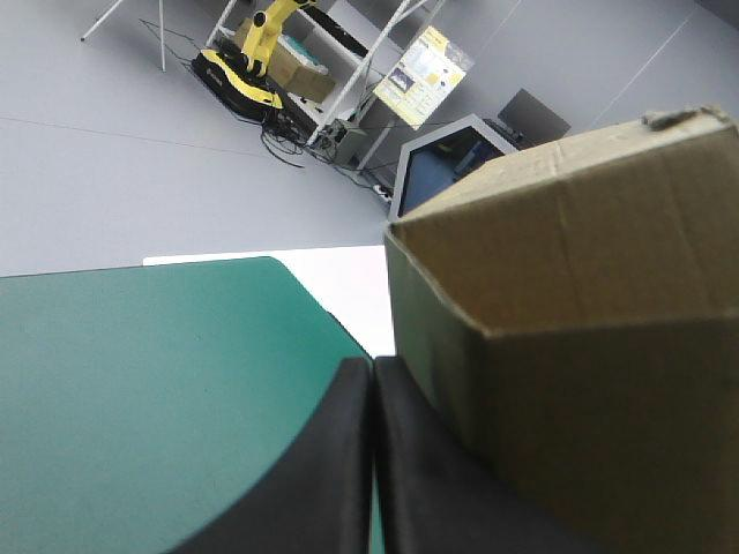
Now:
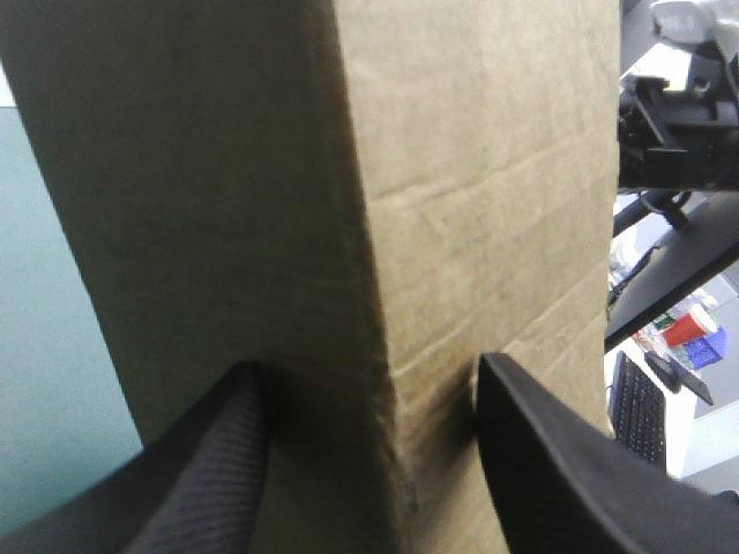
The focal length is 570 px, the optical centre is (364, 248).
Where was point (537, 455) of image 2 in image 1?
on the gripper
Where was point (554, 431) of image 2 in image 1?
on the gripper
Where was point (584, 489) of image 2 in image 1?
on the gripper
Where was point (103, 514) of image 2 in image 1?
on the gripper
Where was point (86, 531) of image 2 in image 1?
on the gripper
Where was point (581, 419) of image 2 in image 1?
on the gripper
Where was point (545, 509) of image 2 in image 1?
on the gripper
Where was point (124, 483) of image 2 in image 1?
on the gripper
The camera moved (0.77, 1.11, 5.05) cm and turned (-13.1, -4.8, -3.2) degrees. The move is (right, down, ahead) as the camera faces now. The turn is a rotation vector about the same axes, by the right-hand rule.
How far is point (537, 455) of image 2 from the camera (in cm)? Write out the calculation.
Same point in image 1: it moves with the camera, so can't triangulate
Estimated depth ~ 8.4 cm
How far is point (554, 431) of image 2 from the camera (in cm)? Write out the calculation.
Same point in image 1: it moves with the camera, so can't triangulate
Estimated depth ~ 8.5 cm
